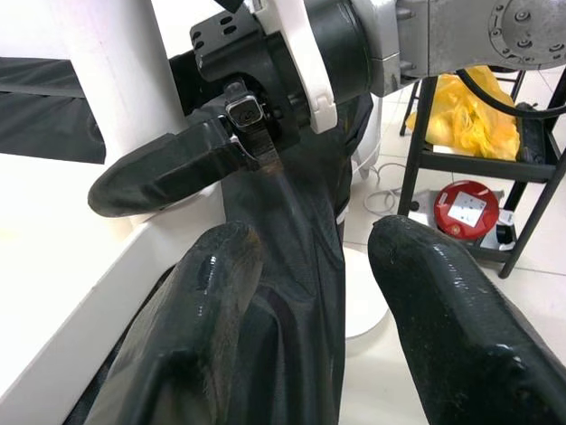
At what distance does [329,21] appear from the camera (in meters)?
0.136

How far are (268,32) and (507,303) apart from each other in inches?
4.58

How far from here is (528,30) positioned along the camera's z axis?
136 mm

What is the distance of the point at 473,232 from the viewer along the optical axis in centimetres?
93.1

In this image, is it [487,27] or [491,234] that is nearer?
[487,27]

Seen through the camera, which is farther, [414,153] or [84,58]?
[414,153]

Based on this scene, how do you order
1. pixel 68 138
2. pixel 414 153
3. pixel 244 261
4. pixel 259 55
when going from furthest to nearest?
pixel 414 153
pixel 68 138
pixel 259 55
pixel 244 261

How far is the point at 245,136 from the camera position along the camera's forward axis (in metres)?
0.136

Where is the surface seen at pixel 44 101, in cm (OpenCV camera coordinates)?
(-24.8, -11.5, 37.7)

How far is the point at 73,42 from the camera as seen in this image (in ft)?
0.450

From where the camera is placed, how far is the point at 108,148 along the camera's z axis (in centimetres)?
15.8

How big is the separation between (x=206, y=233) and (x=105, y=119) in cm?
9.0

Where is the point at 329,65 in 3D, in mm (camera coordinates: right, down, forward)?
(18, -57, 141)

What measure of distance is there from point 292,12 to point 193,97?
0.063 m

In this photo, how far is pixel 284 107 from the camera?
141 millimetres

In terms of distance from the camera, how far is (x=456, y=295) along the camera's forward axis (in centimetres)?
6.2

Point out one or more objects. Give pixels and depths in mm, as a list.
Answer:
- yellow bag (462,114): 807 mm

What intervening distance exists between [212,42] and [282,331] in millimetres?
116
